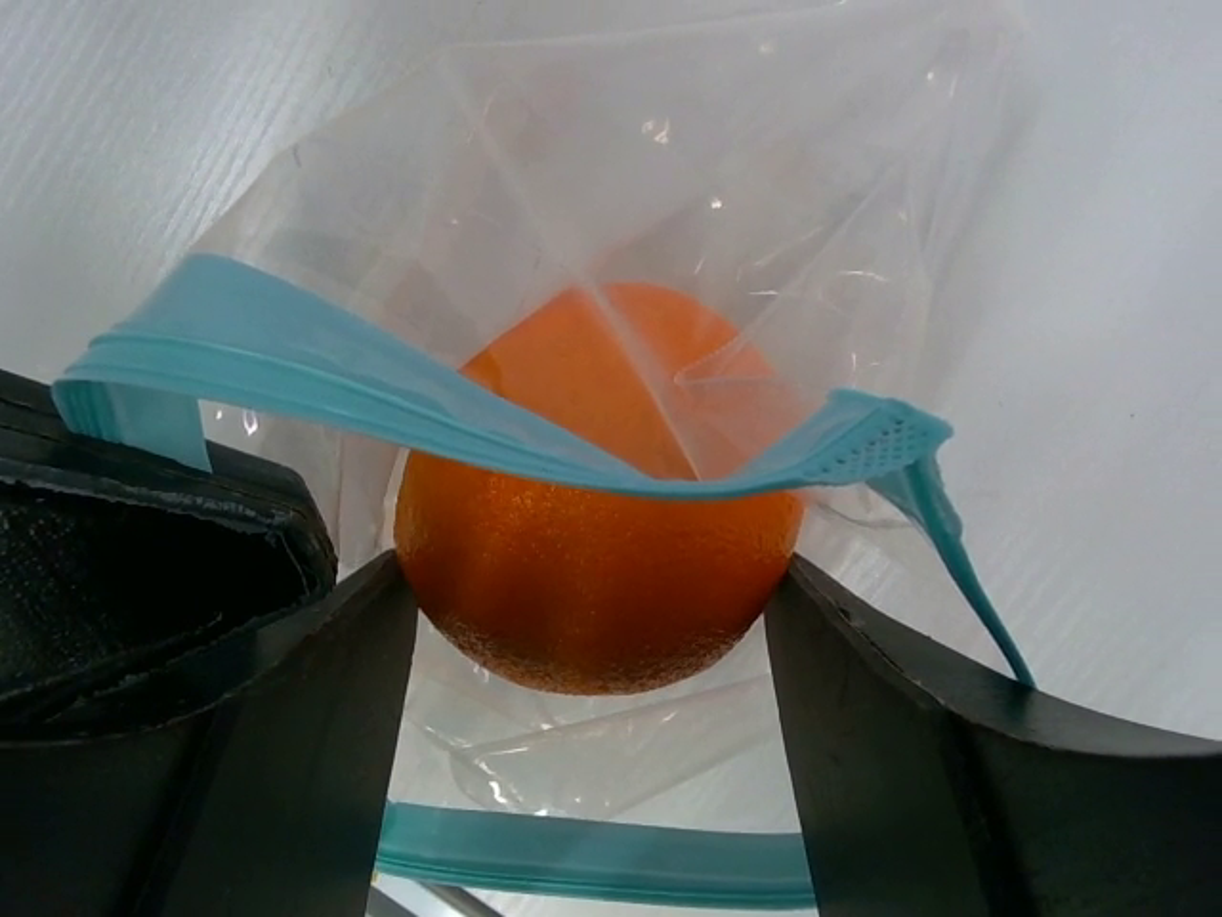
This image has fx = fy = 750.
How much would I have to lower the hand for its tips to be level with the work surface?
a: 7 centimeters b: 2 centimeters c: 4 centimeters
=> c
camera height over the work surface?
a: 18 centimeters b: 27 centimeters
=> a
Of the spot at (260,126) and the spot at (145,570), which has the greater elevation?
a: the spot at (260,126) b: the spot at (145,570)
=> b
